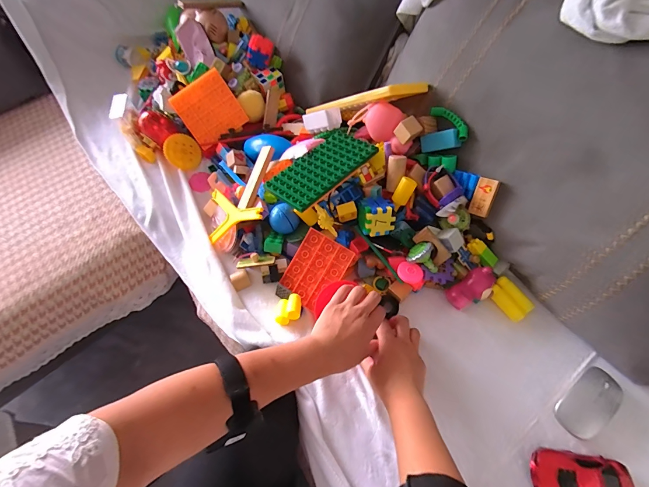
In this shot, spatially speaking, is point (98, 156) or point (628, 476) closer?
point (628, 476)

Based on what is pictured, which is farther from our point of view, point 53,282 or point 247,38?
point 247,38

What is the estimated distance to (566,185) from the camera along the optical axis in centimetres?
46.1

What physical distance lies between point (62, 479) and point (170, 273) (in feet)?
1.77

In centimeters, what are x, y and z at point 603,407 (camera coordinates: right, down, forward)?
(39.4, 23.2, 46.1)

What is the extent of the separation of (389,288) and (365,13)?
0.55 m

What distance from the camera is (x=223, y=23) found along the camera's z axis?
793 mm

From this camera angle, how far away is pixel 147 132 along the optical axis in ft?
2.38

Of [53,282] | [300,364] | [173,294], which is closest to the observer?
[300,364]

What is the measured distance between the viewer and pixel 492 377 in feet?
1.65

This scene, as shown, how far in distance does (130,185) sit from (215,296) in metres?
0.35

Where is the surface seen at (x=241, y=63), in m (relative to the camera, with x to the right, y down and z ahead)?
(-0.192, -0.416, 0.754)

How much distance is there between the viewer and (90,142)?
2.595 feet

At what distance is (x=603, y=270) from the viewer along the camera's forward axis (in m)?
0.45

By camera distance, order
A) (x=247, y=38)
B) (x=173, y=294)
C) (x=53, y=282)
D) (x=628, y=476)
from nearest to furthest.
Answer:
(x=628, y=476) → (x=53, y=282) → (x=247, y=38) → (x=173, y=294)

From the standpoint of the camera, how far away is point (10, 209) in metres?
0.71

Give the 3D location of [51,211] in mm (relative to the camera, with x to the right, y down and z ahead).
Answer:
(-589, -70, 704)

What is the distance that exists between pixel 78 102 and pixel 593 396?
1234mm

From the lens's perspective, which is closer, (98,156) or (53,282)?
(53,282)

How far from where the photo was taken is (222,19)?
0.79 meters

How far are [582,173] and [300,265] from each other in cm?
44.0

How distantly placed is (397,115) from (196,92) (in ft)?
1.46

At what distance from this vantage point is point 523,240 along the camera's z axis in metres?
0.51
